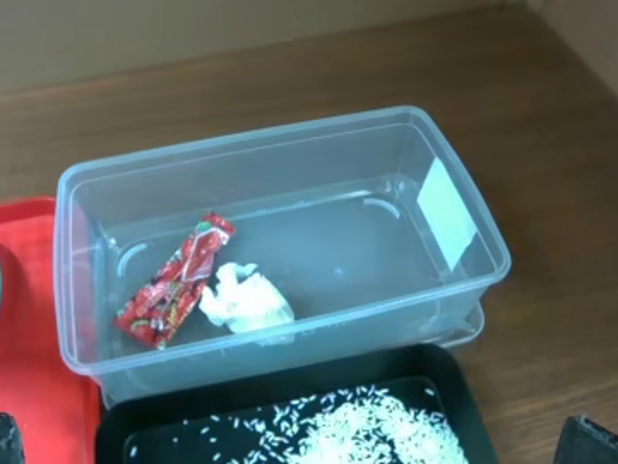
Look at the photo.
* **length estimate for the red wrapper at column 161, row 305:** 13 cm
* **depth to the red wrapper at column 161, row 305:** 46 cm
